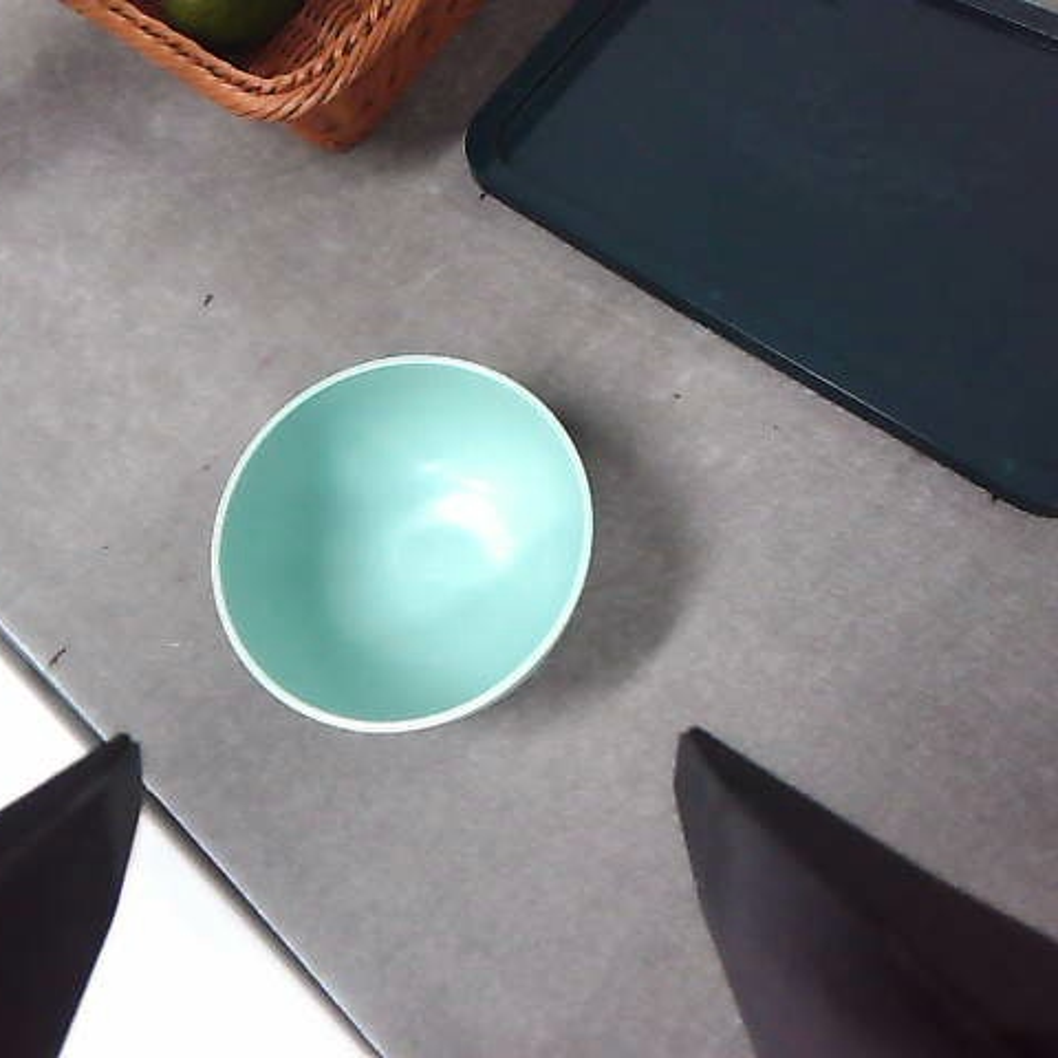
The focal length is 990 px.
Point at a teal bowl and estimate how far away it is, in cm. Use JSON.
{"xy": [404, 545], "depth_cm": 35.0}
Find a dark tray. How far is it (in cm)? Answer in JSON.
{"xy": [829, 201], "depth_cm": 35.7}
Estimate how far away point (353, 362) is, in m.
0.389
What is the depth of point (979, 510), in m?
0.311
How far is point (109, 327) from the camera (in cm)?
42.6
